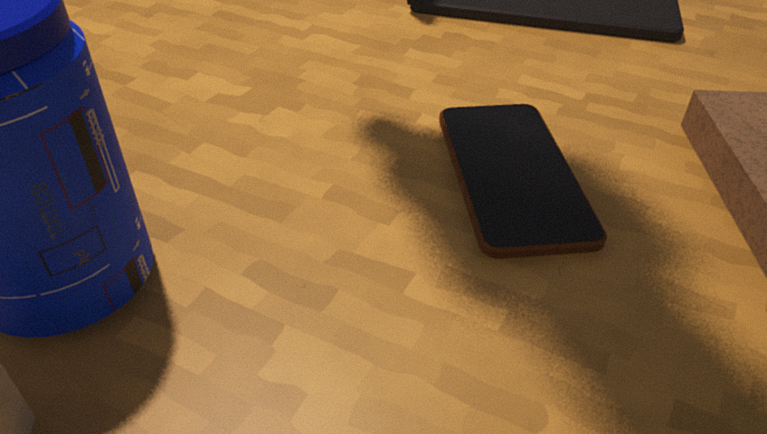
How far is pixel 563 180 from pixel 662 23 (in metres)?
0.26

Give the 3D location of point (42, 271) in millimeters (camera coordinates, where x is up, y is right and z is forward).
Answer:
(-24, -147, 272)

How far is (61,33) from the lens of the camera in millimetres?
242

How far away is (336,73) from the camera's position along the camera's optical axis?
1.648ft

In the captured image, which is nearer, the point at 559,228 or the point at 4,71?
the point at 4,71

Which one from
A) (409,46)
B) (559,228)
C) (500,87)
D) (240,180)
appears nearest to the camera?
(559,228)

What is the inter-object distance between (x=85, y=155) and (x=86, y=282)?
6.2 cm

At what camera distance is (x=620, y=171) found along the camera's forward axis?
40.7 cm

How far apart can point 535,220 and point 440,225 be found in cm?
5.3

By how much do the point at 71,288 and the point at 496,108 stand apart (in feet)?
0.97

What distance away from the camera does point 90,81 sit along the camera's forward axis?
0.26 meters

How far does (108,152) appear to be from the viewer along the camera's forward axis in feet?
0.91

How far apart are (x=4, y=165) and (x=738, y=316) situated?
33.7 cm

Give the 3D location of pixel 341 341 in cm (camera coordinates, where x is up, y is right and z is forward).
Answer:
(-6.0, -2.0, 30.3)

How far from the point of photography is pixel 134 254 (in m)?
0.31

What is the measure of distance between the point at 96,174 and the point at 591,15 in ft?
1.49

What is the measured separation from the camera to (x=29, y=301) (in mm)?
280

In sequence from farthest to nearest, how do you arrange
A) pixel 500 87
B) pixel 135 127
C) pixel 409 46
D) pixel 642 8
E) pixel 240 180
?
pixel 642 8 → pixel 409 46 → pixel 500 87 → pixel 135 127 → pixel 240 180

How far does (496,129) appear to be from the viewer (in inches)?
16.84

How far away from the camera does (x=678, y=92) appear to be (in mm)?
484

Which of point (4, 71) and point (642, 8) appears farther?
point (642, 8)

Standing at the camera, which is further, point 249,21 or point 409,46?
point 249,21

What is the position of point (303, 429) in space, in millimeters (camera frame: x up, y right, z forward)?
(-90, -34, 267)
